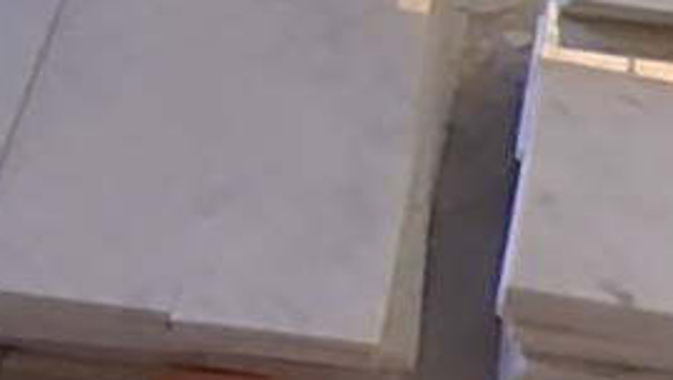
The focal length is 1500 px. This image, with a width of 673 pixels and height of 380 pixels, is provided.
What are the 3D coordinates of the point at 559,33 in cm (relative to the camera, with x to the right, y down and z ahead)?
(12.2, -8.6, 81.5)

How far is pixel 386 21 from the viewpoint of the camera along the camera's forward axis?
34.55 inches

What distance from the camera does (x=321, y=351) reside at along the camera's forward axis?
0.753 meters

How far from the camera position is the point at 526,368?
2.484ft

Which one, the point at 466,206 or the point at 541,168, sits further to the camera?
the point at 466,206

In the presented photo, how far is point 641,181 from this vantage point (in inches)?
29.22

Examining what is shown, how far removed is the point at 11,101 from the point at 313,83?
162 millimetres

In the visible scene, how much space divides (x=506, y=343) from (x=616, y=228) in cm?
8.0

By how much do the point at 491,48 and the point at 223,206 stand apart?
0.297 m

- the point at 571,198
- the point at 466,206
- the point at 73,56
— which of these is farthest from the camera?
the point at 466,206

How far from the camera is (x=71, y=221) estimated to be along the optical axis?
771mm

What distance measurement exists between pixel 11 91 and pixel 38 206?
76mm

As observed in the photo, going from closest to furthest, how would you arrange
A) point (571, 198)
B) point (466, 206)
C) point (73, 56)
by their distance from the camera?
point (571, 198)
point (73, 56)
point (466, 206)

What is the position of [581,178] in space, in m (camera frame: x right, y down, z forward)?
(0.124, -0.006, 0.751)

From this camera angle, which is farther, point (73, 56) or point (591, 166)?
point (73, 56)

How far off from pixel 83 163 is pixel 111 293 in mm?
84

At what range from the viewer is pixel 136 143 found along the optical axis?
80.5cm

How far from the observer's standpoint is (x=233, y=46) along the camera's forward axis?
0.862 m

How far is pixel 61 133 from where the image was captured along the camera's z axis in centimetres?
80.4

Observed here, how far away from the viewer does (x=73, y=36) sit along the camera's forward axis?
2.757ft

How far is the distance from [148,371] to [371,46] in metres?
0.222

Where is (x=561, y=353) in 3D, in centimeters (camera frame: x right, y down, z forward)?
(11.2, 8.2, 74.3)
